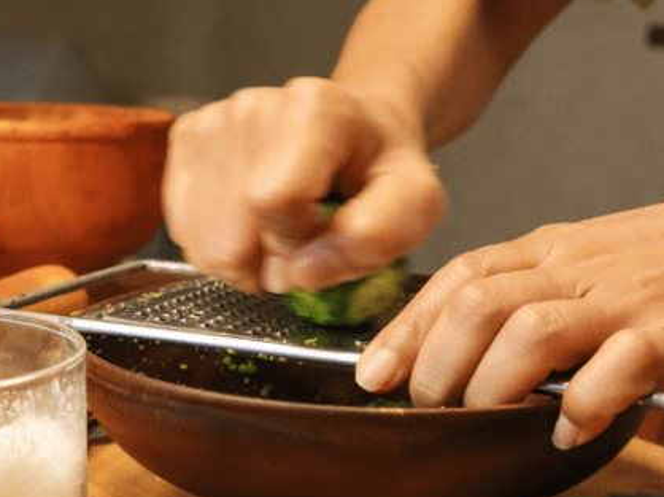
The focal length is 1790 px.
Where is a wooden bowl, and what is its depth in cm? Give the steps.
Pixel: (331, 448)
Edge pixels: (92, 410), (585, 478)
Apparent size = √((585 - 92)² + (478 - 410)²) = 498 px
Actual size ≈ 17.1 cm
Distance from the camera = focal length · actual size / apparent size = 1790 · 17.1 / 498 = 61.5 cm
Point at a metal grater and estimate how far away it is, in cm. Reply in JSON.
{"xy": [310, 342], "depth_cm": 68.9}
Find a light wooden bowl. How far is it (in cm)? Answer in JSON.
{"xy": [21, 183], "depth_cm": 94.6}
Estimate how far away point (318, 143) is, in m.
0.708
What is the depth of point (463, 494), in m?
0.614
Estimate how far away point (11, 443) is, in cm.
52.9
